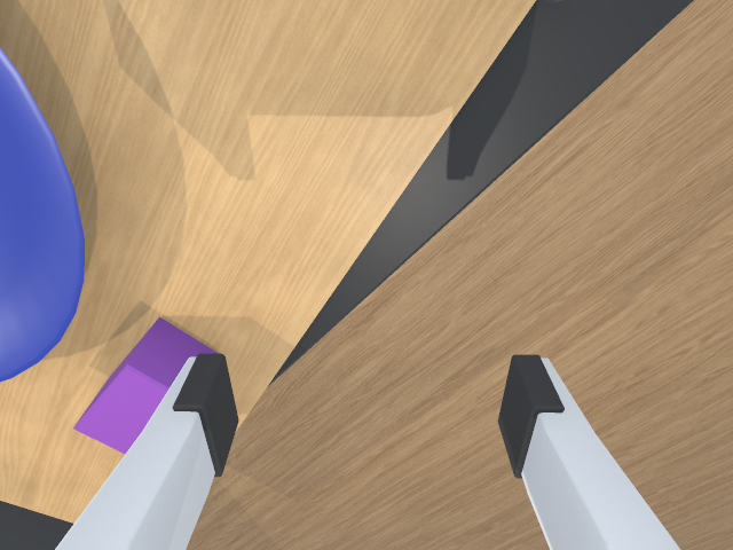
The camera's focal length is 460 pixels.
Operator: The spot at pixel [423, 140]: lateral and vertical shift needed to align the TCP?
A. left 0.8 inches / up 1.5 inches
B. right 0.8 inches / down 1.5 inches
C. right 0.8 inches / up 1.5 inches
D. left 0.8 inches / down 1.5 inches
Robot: C.
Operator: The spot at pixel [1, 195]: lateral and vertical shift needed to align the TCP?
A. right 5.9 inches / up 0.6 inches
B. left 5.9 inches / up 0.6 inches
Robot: B.
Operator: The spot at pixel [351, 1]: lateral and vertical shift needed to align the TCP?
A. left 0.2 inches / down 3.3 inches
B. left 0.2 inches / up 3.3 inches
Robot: B.
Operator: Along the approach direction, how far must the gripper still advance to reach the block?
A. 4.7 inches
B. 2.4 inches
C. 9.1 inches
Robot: B.
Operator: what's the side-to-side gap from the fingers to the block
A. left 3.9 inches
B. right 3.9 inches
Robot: A.
